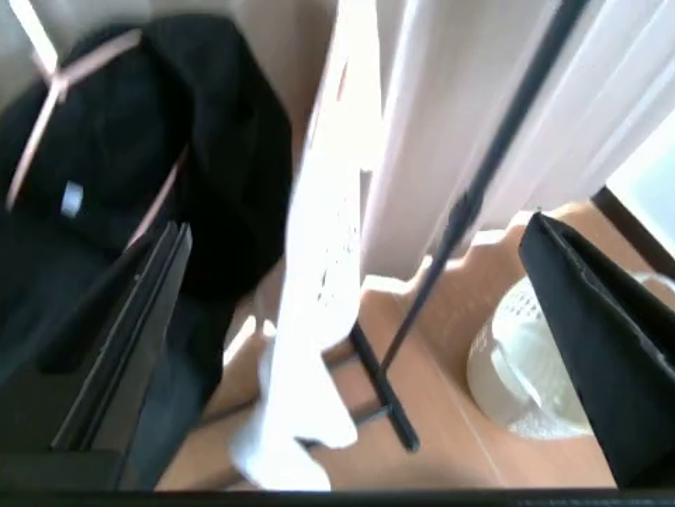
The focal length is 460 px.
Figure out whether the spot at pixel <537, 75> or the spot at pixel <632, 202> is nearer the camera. spot at pixel <537, 75>
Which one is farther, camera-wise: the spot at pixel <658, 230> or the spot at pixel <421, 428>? spot at pixel <658, 230>
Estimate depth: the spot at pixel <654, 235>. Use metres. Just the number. 1.43
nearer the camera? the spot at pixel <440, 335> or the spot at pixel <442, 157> spot at pixel <442, 157>
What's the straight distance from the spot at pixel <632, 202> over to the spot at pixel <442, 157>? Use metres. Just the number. 0.93
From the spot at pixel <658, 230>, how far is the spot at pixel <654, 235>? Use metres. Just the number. 0.03
